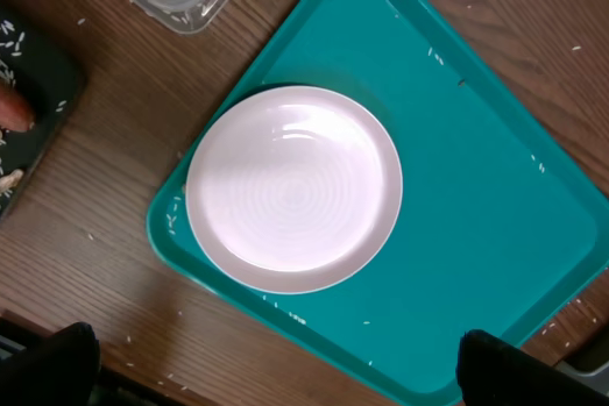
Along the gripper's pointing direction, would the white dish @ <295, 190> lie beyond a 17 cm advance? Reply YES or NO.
YES
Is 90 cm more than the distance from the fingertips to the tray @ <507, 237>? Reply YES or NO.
YES
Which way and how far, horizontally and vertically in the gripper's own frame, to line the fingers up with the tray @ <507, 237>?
right by 23.4 cm, down by 12.3 cm
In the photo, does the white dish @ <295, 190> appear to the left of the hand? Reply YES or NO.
NO
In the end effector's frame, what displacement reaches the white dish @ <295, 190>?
right by 1.4 cm, down by 6.0 cm, forward by 24.2 cm
